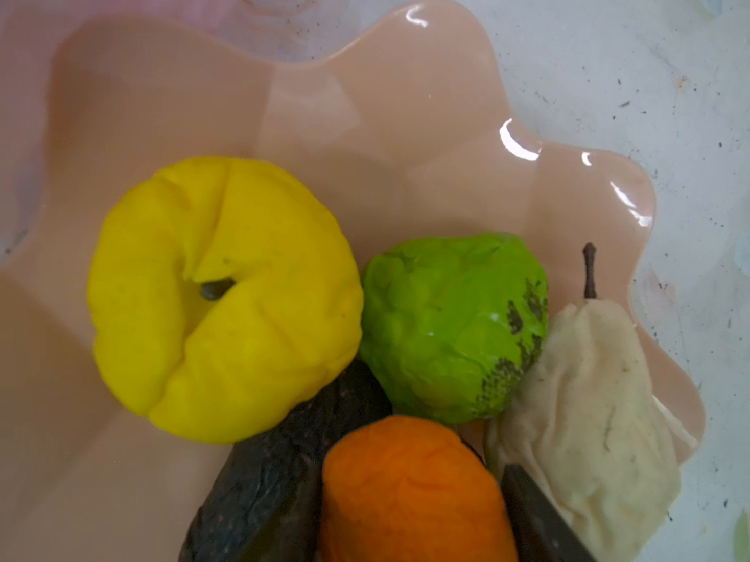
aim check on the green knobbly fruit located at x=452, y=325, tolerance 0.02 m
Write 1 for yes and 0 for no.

0

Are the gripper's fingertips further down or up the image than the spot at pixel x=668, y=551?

up

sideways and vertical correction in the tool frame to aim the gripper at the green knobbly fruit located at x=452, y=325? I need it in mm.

right 13, up 33

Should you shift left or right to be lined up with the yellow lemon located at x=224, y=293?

left

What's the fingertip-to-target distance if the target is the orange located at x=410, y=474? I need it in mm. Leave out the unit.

21

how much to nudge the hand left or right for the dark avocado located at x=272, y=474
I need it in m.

left 0.041

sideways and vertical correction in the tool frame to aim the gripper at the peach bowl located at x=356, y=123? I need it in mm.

left 19, up 81

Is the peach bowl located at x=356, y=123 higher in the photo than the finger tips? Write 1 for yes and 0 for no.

1

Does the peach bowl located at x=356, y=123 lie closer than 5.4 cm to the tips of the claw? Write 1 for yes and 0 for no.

0

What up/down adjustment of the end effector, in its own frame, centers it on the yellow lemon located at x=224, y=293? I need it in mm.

up 52

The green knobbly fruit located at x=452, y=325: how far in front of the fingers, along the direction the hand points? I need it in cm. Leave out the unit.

2.3

